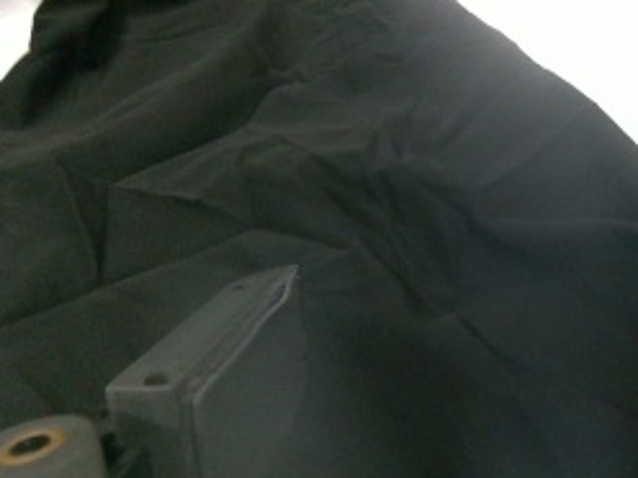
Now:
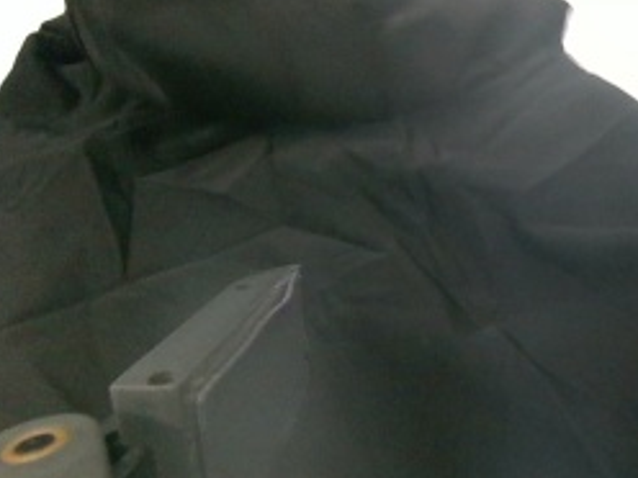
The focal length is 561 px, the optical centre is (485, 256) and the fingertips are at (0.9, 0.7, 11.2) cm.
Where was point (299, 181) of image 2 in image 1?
[269, 186]
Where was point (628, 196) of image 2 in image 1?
[580, 191]
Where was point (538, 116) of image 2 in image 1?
[496, 117]
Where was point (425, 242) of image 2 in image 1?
[387, 238]
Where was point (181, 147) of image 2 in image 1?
[155, 157]
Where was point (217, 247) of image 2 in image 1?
[191, 250]
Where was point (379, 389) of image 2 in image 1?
[343, 379]
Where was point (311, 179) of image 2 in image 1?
[280, 184]
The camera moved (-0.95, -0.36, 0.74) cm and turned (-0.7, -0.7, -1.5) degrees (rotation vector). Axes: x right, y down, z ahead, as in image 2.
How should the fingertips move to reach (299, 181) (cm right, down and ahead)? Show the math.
Same point in image 1: (269, 186)
Lens distortion: small
Corrected for the turn = (269, 186) rotated by (0.7, 0.7, 1.5) degrees = (278, 174)
Disparity in x = 278 − 299 = -21 px
Pixels from centre = 278 − 485 = -207 px
Depth = (focal length × move right − pixels from centre × move ahead) ÷ disparity = (561 × (-0.95) − (-207) × 0.74) ÷ (-21) = (-532.95 − (-153.18)) ÷ (-21) = -379.77 ÷ (-21) = 18.1 cm
Right of the camera = (x − centre x) × depth ÷ focal length = (299 − 485) × 18.1 ÷ 561 = -6.0 cm
Down from the camera = (y − centre y) × depth ÷ focal length = (181 − 256) × 18.1 ÷ 561 = -2.4 cm
From the fingertips = (right, down, depth) − fingertips = (-6.0, -2.4, 18.1) − (0.9, 0.7, 11.2) = (-6.9, -3.1, 6.9) cm
Would closing now pinch that exact spot? no
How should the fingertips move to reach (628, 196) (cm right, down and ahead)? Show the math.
Same point in image 1: (580, 191)
Lens distortion: small
Corrected for the turn = (580, 191) rotated by (0.7, 0.7, 1.5) degrees = (589, 187)
Disparity in x = 589 − 628 = -39 px
Pixels from centre = 589 − 485 = 104 px
Depth = (focal length × move right − pixels from centre × move ahead) ÷ disparity = (561 × (-0.95) − 104 × 0.74) ÷ (-39) = (-532.95 − 76.96) ÷ (-39) = -609.91 ÷ (-39) = 15.6 cm
Right of the camera = (x − centre x) × depth ÷ focal length = (628 − 485) × 15.6 ÷ 561 = 4.0 cm
Down from the camera = (y − centre y) × depth ÷ focal length = (196 − 256) × 15.6 ÷ 561 = -1.7 cm
From the fingertips = (right, down, depth) − fingertips = (4.0, -1.7, 15.6) − (0.9, 0.7, 11.2) = (3.1, -2.4, 4.4) cm
Would closing now pinch that exact spot? no
